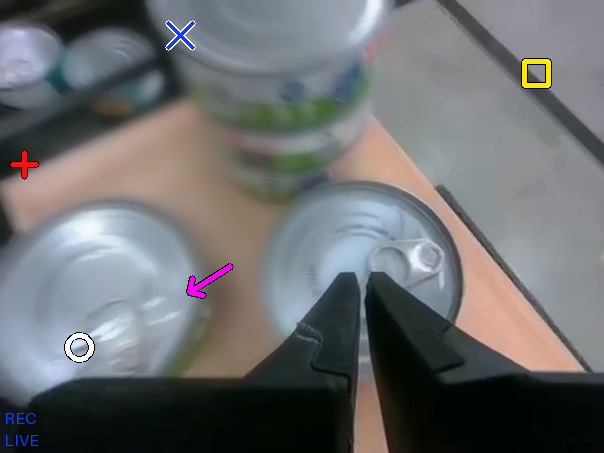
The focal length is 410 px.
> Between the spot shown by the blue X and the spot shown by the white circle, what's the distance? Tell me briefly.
Looks like 12.1 cm.
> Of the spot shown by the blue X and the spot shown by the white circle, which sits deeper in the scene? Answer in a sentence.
The spot shown by the white circle is the farther one.
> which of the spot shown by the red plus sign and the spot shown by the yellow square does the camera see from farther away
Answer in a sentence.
The spot shown by the yellow square is further away.
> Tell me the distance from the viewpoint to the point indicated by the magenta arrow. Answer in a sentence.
It's 16.9 cm away.
